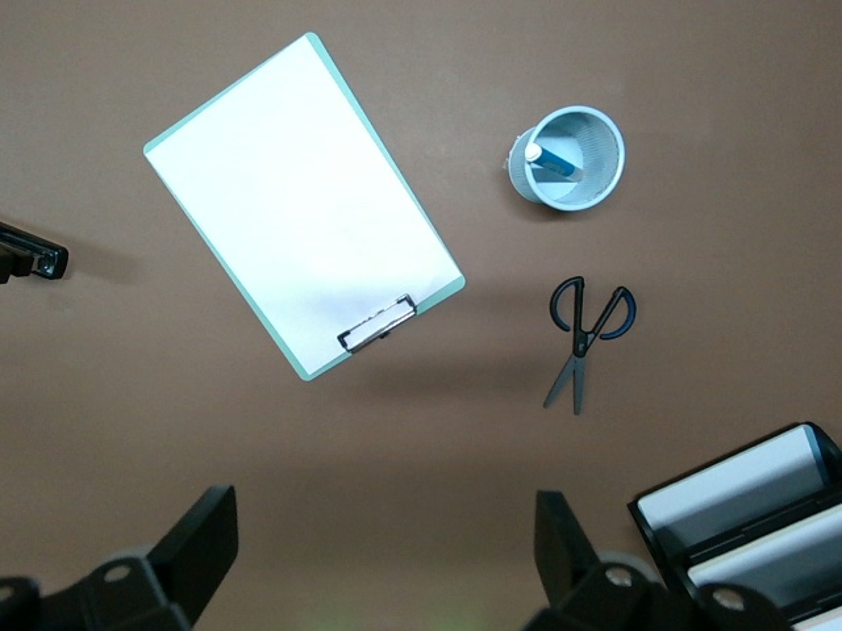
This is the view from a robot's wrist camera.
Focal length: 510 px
<question>distance the scissors at (x=583, y=338) and the blue marker at (x=540, y=157)
Measure in inches. Leave out the unit.</question>
<answer>8.6</answer>
<question>Could you tell me whether the clipboard at (x=279, y=170) would fit into a gap 14 inches wide? (Y/N)</question>
<answer>Y</answer>
<question>Which has the larger depth value, the blue marker or the clipboard at (x=279, y=170)?</question>
<answer>clipboard</answer>
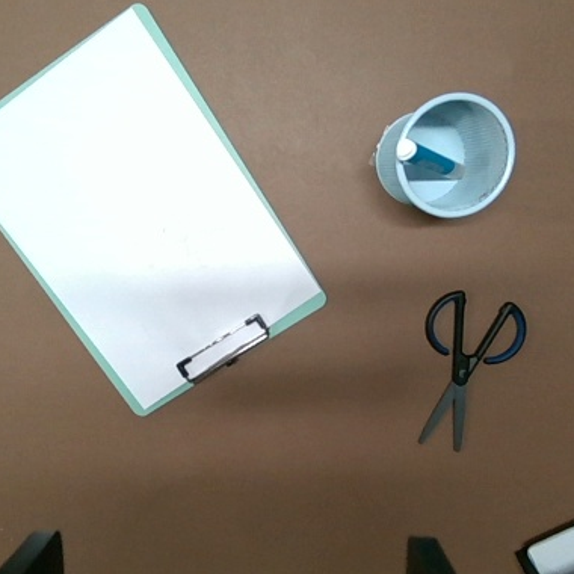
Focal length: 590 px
<question>distance the clipboard at (x=101, y=168) and the scissors at (x=464, y=361)
Measure in inches. Leave out the unit.</question>
<answer>15.2</answer>
<question>Which has the larger depth value, the scissors or the blue marker?</question>
<answer>scissors</answer>
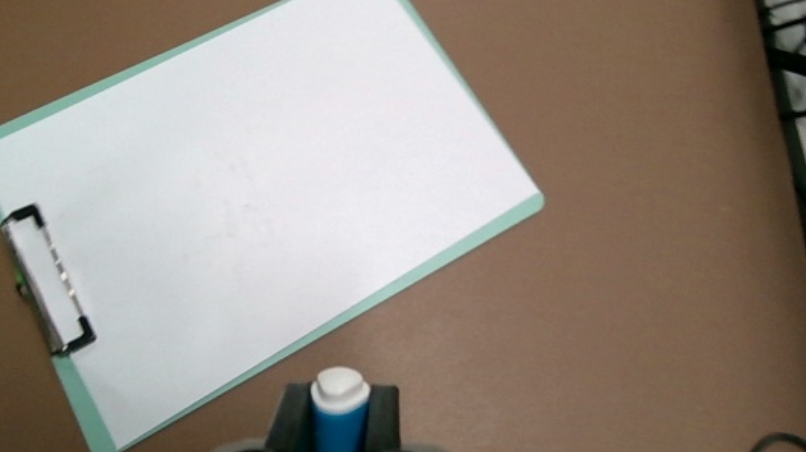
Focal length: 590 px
<question>distance the clipboard at (x=212, y=206) and the blue marker at (x=340, y=390)
Measure in inches. Leave out the unit.</question>
<answer>9.9</answer>
<question>Which has the larger depth value, the blue marker or the clipboard?</question>
<answer>clipboard</answer>
